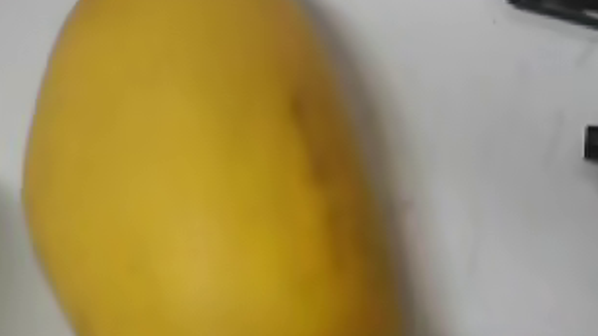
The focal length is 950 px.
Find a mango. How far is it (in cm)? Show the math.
Location: (210, 224)
Edge pixels: (64, 311), (375, 183)
Apparent size = sqrt((375 - 64)**2 + (311 - 183)**2) = 336 px
Physical size ~ 6.3 cm
Depth = focal length * physical size / apparent size = 950 * 6.3 / 336 = 17.8 cm
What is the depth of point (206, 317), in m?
0.162
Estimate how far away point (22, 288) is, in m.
0.228
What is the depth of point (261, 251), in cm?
16.4
